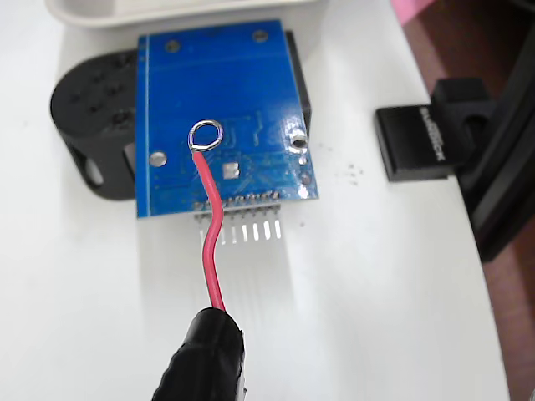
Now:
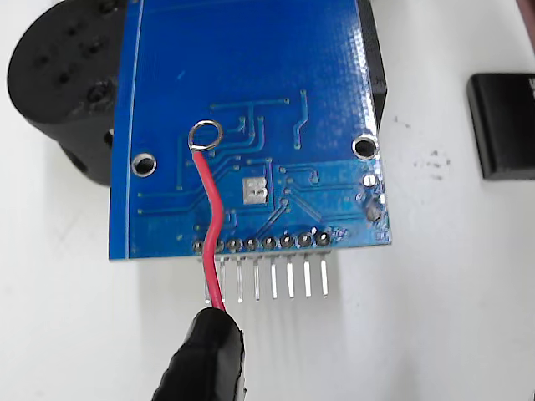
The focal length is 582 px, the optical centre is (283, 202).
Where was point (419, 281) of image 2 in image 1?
[345, 253]
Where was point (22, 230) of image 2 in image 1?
[44, 235]
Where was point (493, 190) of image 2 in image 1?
[396, 188]
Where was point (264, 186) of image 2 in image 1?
[237, 168]
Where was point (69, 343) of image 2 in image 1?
[86, 315]
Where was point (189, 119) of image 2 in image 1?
[186, 131]
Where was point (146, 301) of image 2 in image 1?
[146, 279]
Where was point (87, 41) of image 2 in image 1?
[108, 86]
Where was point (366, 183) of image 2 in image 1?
[301, 162]
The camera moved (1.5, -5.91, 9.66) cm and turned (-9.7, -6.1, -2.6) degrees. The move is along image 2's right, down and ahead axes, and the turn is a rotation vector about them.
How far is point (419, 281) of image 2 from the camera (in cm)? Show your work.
In image 1: (345, 253)
Lens distortion: too large to triangulate
Estimated depth ~ 24.2 cm
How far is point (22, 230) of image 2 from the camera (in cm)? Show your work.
In image 1: (44, 235)
Lens distortion: too large to triangulate
Estimated depth ~ 26.6 cm
